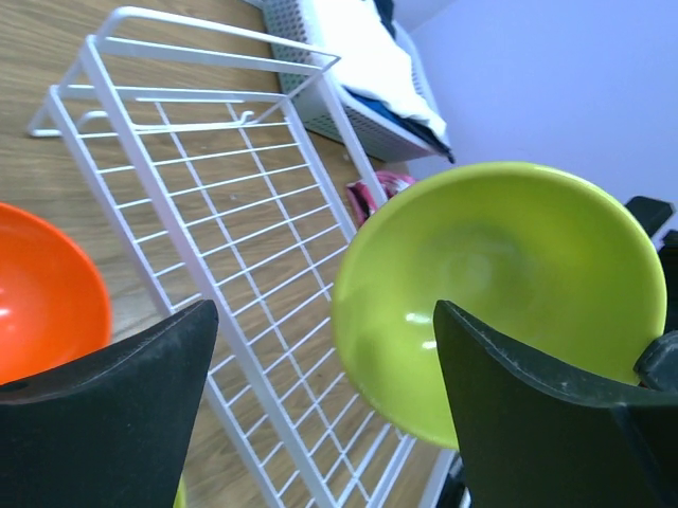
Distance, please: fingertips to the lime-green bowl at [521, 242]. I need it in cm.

8.5

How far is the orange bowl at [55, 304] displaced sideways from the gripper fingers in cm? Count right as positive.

-15.1

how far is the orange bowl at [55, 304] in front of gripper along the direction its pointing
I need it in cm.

4.5

